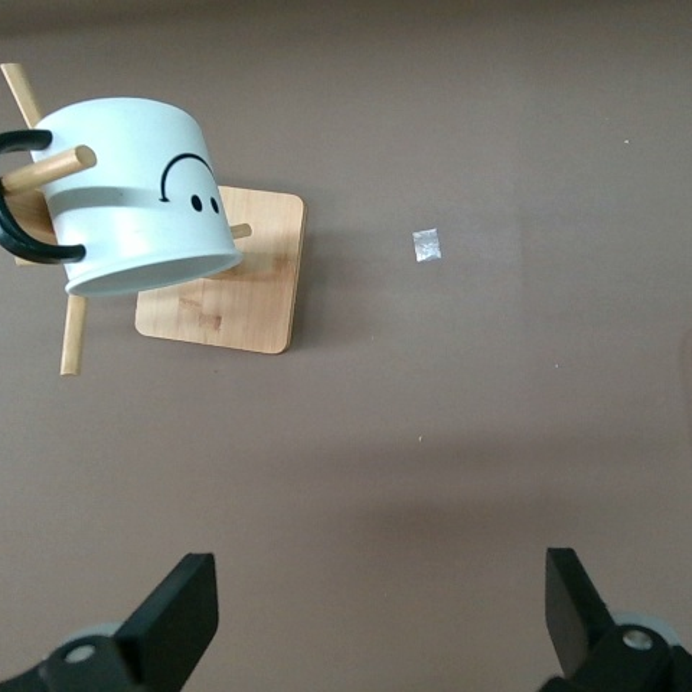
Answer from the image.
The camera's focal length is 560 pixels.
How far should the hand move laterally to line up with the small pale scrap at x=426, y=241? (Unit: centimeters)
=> 1.6 centimeters to the right or so.
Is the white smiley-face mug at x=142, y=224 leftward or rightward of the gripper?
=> I'd say left.
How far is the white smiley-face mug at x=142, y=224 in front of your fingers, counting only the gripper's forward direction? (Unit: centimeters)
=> Roughly 13.3 centimeters.
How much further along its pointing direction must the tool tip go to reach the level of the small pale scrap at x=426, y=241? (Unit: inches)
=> Roughly 15.8 inches ahead of the tips.
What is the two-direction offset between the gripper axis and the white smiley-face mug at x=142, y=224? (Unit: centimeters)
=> It's 13.3 centimeters to the left and 11.7 centimeters up.
